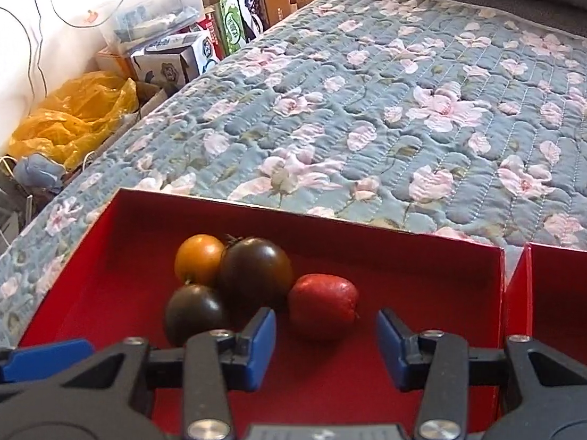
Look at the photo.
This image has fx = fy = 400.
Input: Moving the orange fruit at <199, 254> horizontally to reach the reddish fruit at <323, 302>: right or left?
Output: right
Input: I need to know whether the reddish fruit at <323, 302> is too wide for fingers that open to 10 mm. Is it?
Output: yes
